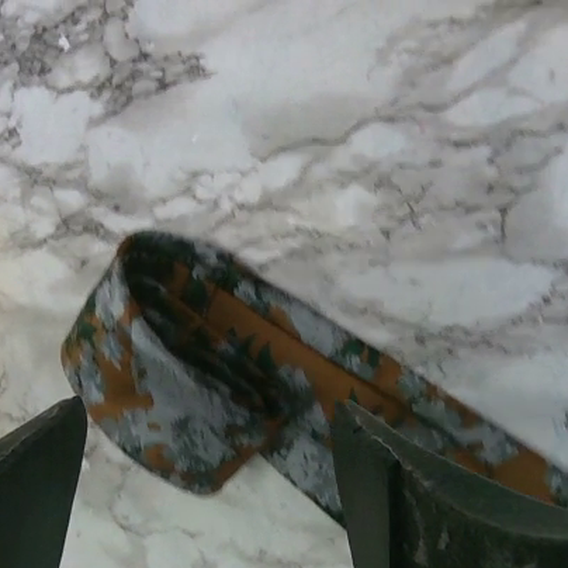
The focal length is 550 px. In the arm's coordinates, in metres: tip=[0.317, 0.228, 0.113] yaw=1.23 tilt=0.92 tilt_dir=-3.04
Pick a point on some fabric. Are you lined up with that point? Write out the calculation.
Fabric: at (191, 329)
Spot straight below the gripper: (322, 374)
Gap right in the image ≈ -0.055 m
Gap up in the image ≈ 0.019 m
Image right, in the arm's axes = (cos(yaw), sin(yaw)) = (cos(1.23), sin(1.23)) = (0.334, 0.942)
Image up, in the arm's axes = (-sin(yaw), cos(yaw)) = (-0.942, 0.334)
Move = gap right × image right + gap up × image up = -0.055 × (0.334, 0.942) + 0.019 × (-0.942, 0.334) = (-0.036, -0.045) m
Target = tip + move = (0.317, 0.228) + (-0.036, -0.045) = (0.281, 0.183) m
Length of the move = √((-0.036)² + (-0.045)²) = 0.058 m
Lined up (within 0.02 m)? 0.058 ≥ 0.02, so no
